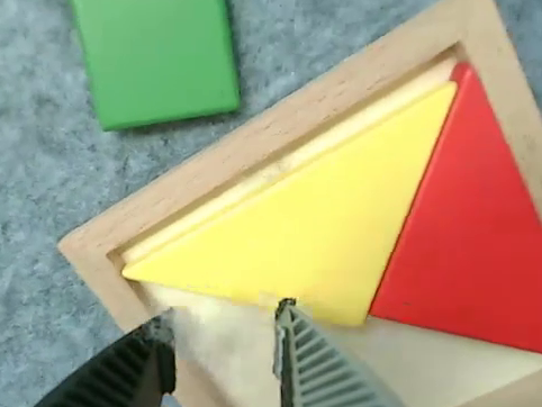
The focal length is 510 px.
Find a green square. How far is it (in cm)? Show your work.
Location: (155, 48)
Opposite edges: (84, 57), (232, 34)
Size in the image = √((232 - 84)² + (57 - 34)²) = 150 px
Actual size ≈ 3.5 cm
Distance = focal length × actual size / size in the image = 510 × 3.5 / 150 = 11.9 cm
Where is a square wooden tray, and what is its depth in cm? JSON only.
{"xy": [183, 201], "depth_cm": 13.0}
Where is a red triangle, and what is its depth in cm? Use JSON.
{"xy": [469, 229], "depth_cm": 12.9}
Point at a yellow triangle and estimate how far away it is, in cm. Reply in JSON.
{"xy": [305, 236], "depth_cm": 13.1}
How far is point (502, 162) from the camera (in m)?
0.123
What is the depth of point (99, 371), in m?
0.105
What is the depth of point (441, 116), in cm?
11.9
